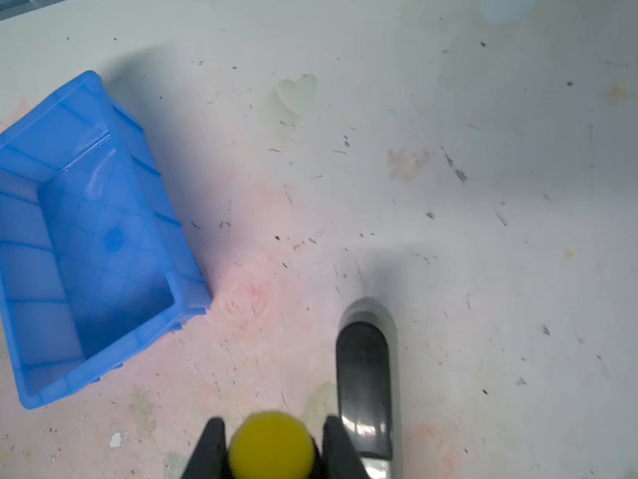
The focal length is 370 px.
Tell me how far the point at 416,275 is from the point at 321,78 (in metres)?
0.161

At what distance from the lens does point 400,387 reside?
9.75 inches

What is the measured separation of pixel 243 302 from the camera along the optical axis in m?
0.275

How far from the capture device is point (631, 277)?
0.246m

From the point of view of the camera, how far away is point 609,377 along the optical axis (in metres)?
0.239

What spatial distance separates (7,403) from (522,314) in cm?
40.8

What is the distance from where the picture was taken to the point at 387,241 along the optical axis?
26.9 centimetres

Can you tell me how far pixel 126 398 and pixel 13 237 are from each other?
0.155 m

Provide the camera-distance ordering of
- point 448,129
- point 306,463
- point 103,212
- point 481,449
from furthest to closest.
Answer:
point 103,212
point 448,129
point 481,449
point 306,463

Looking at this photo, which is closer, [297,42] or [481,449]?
[481,449]

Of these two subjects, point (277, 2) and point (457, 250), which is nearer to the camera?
point (457, 250)

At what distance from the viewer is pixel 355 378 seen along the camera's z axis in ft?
0.653

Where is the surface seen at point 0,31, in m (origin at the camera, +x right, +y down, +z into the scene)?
(-0.378, -0.231, 0.375)

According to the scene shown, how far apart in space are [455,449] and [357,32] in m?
0.285

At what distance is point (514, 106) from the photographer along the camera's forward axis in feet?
0.895

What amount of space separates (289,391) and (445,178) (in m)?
0.175

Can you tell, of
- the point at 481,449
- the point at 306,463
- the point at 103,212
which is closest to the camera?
the point at 306,463

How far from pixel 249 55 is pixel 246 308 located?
8.00 inches

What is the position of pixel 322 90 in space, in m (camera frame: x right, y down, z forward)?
(0.001, -0.113, 0.296)

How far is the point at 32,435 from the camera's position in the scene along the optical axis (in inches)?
11.22

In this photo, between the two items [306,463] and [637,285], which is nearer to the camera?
[306,463]

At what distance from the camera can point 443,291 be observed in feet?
0.846

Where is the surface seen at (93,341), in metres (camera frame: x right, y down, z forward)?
(-0.187, 0.079, 0.285)
